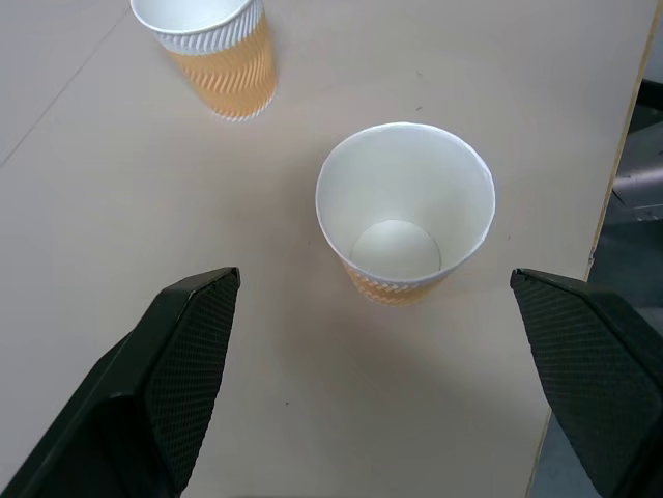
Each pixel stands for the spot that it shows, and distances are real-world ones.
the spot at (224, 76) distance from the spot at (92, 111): 14 cm
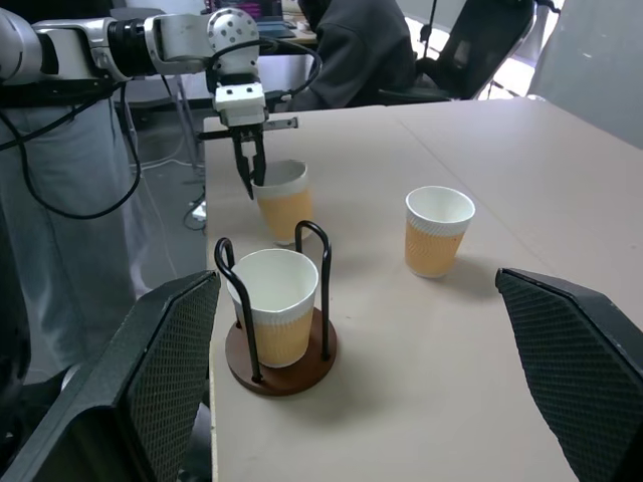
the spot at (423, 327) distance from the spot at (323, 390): 12 cm
